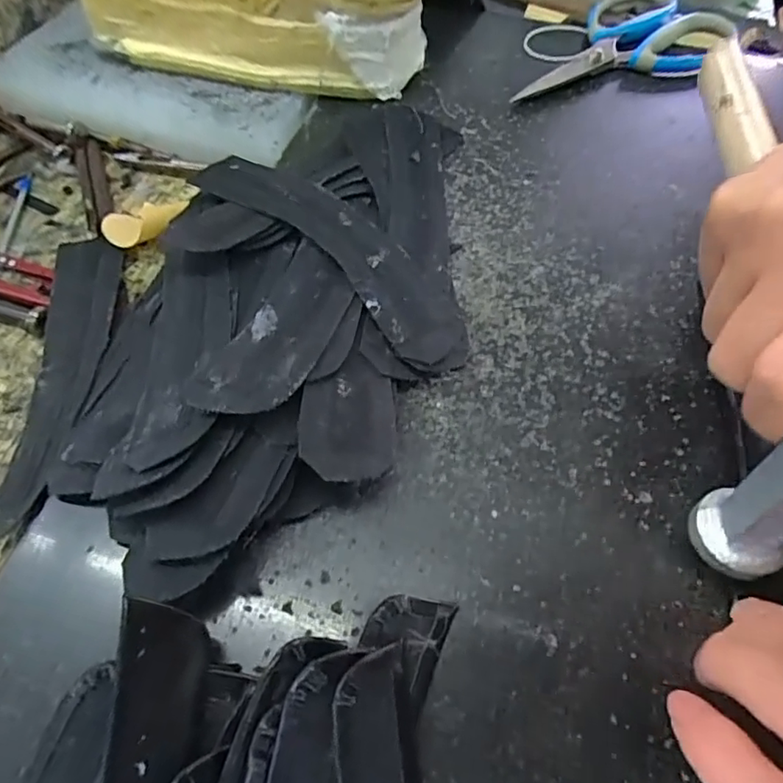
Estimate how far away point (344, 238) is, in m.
0.254
